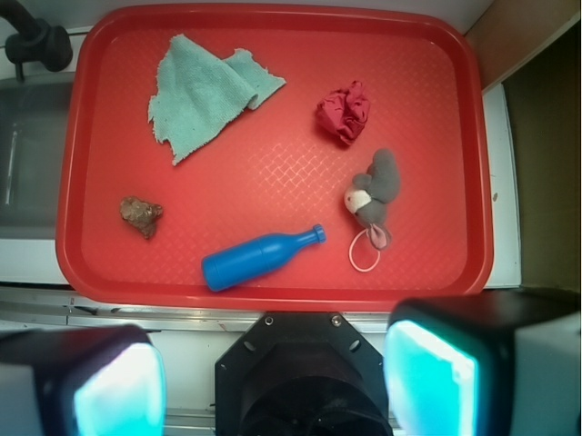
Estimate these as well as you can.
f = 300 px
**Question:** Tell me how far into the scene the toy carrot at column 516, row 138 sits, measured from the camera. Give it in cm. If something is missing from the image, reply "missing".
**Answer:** missing

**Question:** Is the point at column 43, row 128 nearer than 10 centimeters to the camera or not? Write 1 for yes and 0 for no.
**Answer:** 0

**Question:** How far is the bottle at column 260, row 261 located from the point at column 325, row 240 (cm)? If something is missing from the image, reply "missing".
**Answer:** About 5.9 centimeters apart.

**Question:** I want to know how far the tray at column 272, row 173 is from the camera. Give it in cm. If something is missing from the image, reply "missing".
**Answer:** About 28.5 centimeters.

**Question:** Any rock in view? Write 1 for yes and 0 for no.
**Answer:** 1

